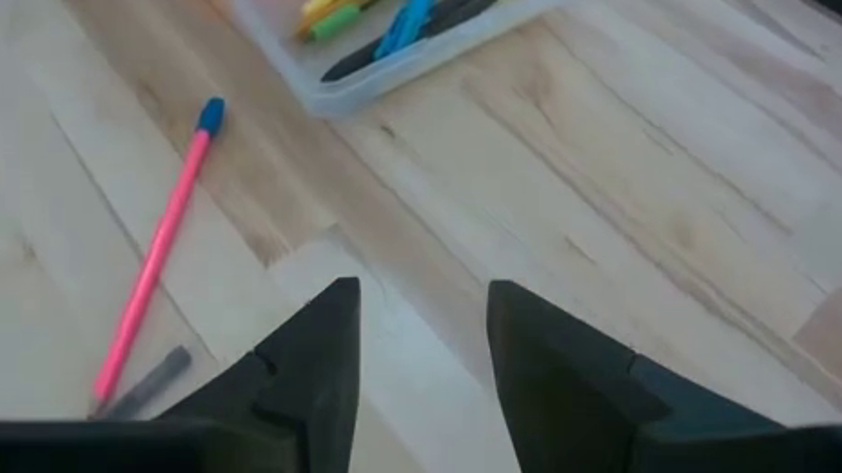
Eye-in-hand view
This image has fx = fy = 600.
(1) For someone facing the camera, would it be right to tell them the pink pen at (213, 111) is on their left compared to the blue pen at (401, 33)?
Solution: No
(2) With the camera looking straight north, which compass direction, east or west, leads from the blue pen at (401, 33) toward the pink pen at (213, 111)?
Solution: West
